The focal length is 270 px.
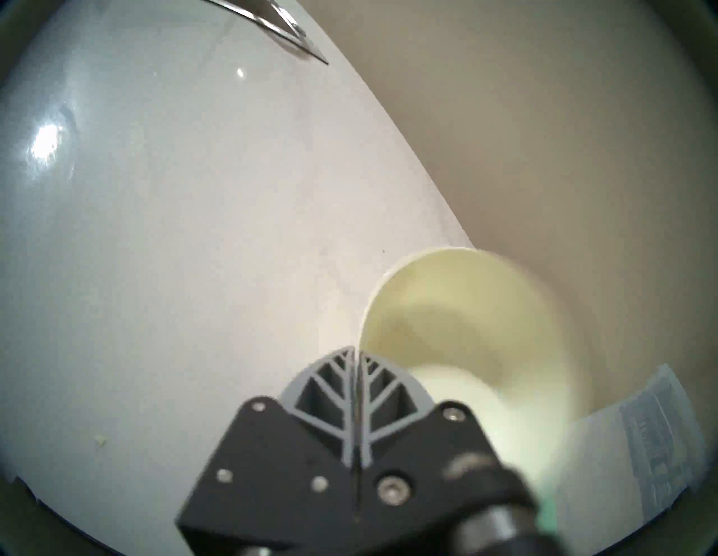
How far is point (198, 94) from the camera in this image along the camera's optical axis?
0.160 m

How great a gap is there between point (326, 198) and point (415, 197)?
0.285 metres

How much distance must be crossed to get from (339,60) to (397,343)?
73.7cm

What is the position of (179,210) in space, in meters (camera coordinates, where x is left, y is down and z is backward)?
(0.080, -0.030, -0.115)

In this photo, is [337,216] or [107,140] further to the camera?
[337,216]

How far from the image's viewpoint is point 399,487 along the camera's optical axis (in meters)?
0.051

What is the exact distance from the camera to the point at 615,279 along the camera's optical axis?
0.819 meters

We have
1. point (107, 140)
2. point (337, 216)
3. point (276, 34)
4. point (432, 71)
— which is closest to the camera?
point (107, 140)

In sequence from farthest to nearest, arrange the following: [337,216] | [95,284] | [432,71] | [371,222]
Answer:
[432,71]
[371,222]
[337,216]
[95,284]

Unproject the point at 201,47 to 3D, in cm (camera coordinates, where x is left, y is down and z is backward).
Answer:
(13.0, -19.2, -18.7)

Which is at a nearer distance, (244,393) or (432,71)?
(244,393)

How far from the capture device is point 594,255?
83.0cm

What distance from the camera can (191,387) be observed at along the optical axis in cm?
8.7

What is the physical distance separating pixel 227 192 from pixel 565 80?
1.080 meters

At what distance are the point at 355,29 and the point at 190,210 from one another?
1.163 meters

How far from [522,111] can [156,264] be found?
1068mm

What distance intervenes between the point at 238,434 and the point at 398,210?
0.334 m

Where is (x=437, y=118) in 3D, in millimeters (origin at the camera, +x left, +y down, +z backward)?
(-281, -550, -898)

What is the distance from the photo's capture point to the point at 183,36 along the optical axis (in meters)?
0.174

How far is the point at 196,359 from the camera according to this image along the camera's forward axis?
0.093 meters

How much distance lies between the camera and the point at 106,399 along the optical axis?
0.213ft

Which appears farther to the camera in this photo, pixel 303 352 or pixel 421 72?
pixel 421 72

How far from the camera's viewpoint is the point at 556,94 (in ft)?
2.379
